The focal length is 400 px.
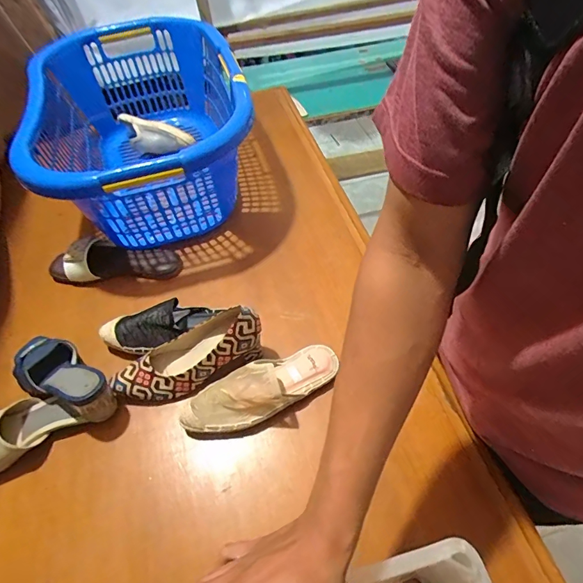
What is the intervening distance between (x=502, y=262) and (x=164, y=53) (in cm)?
94.1

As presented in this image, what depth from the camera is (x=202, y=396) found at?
57.2 centimetres

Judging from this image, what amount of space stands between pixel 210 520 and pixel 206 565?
0.049 m

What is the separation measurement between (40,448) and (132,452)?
129 mm

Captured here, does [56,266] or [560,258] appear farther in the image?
[56,266]

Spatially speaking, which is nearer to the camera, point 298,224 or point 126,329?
point 126,329

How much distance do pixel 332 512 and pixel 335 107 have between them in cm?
122.8

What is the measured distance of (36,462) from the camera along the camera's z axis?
565mm

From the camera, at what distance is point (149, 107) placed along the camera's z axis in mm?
1026

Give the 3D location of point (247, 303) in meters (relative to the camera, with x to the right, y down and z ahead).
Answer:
(-0.077, 0.021, 0.711)

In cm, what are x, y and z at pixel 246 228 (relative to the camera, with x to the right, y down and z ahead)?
(-9.0, -12.5, 80.7)

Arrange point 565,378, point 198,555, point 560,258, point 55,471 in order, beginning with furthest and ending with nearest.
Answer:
point 55,471
point 198,555
point 565,378
point 560,258

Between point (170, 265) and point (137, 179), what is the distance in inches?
7.71

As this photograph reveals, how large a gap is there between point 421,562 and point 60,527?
44.3 cm

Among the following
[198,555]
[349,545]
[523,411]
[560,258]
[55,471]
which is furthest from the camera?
[55,471]

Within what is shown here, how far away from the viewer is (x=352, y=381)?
338mm

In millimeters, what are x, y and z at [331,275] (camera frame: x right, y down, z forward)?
(72, -29, 737)

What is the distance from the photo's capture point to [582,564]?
1.133 meters

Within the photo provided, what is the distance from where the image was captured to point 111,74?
0.955 meters

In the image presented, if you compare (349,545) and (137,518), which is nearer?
(349,545)

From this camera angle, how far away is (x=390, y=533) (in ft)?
1.607

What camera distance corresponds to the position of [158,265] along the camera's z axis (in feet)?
2.457

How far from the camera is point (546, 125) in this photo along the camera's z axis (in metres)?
0.210
